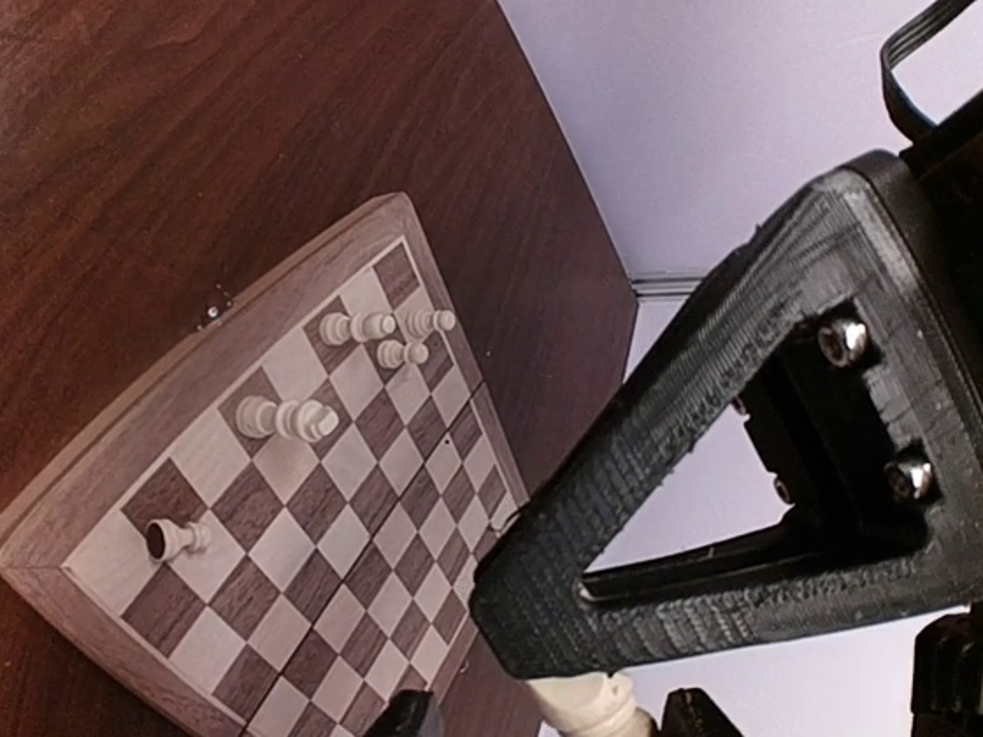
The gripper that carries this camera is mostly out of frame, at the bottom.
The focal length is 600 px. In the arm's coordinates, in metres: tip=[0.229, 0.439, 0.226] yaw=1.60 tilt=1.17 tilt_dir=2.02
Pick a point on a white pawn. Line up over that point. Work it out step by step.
White pawn: pixel (297, 420)
Where the gripper would land: (551, 721)
Gap right in the image ≈ 0.072 m (as if seen from straight overhead; perspective puts the point's pixel left of the landing spot)
Gap up in the image ≈ 0.046 m
Image right, in the arm's axes = (cos(yaw), sin(yaw)) = (cos(1.60), sin(1.60)) = (-0.029, 1.000)
Image up, in the arm's axes = (-sin(yaw), cos(yaw)) = (-1.000, -0.029)
Move = gap right * image right + gap up * image up = 0.072 * (-0.029, 1.000) + 0.046 * (-1.000, -0.029) = (-0.048, 0.071) m
New position = tip + move = (0.229, 0.439) + (-0.048, 0.071) = (0.181, 0.510) m
Length of the move = sqrt((-0.048)^2 + 0.071^2) = 0.086 m
Lined up already (within 0.02 m)? 0.086 >= 0.02, so no
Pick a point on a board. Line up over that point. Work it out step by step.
Board: pixel (274, 639)
Where the gripper would land: (551, 721)
Gap right in the image ≈ 0.084 m (as if seen from straight overhead; perspective puts the point's pixel left of the landing spot)
Gap up in the image ≈ -0.060 m (as if seen from straight overhead; perspective puts the point's pixel above the landing spot)
Image right, in the arm's axes = (cos(yaw), sin(yaw)) = (cos(1.60), sin(1.60)) = (-0.029, 1.000)
Image up, in the arm's axes = (-sin(yaw), cos(yaw)) = (-1.000, -0.029)
Move = gap right * image right + gap up * image up = 0.084 * (-0.029, 1.000) + (-0.060) * (-1.000, -0.029) = (0.058, 0.086) m
New position = tip + move = (0.229, 0.439) + (0.058, 0.086) = (0.287, 0.525) m
Length of the move = sqrt(0.058^2 + 0.086^2) = 0.104 m
Lined up already (within 0.02 m)? 0.104 >= 0.02, so no
